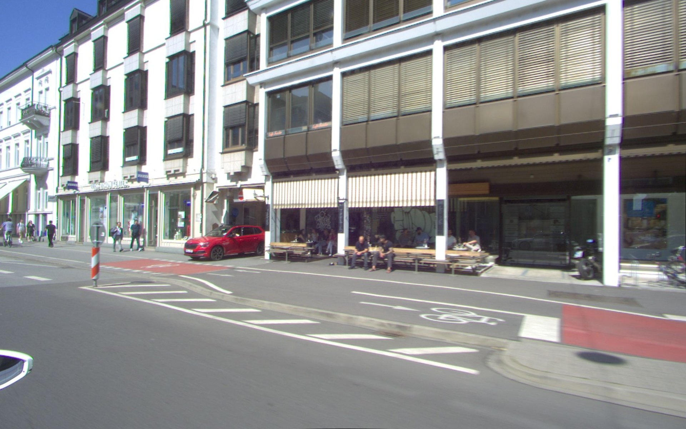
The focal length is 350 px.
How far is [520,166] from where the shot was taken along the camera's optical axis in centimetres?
1295

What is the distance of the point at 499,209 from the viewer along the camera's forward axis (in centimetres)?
1457

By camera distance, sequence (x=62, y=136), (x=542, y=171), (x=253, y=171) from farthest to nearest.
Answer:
(x=62, y=136) → (x=253, y=171) → (x=542, y=171)

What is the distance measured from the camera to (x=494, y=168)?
1341 cm

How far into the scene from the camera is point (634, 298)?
8.10m

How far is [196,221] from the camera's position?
1835 centimetres

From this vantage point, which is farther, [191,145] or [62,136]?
[62,136]

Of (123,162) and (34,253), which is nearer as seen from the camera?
(34,253)

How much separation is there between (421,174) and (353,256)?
12.3 feet

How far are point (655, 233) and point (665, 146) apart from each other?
415cm

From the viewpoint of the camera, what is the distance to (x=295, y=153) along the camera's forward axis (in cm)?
1469

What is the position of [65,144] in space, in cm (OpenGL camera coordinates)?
(-2166, 571, -2733)

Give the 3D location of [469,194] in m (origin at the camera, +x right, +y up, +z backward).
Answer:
(5.03, 1.01, -14.00)

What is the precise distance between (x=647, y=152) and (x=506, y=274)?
4.87 metres

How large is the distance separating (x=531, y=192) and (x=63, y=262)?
1871cm

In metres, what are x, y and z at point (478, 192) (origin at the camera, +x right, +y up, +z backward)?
(5.33, 1.09, -13.78)

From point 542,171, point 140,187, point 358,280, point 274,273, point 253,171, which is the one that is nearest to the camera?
point 358,280

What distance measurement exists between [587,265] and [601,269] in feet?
1.14

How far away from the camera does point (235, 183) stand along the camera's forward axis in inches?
694

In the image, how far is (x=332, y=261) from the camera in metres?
14.2

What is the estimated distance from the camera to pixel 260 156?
51.5 feet

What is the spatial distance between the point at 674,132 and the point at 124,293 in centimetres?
1364
